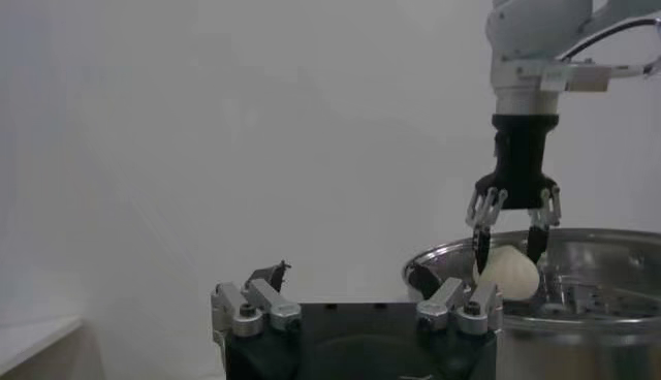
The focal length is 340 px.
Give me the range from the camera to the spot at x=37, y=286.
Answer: About 652mm
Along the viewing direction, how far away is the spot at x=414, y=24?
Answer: About 620mm
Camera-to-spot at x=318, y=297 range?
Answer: About 683mm
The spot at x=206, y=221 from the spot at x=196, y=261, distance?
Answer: About 83mm
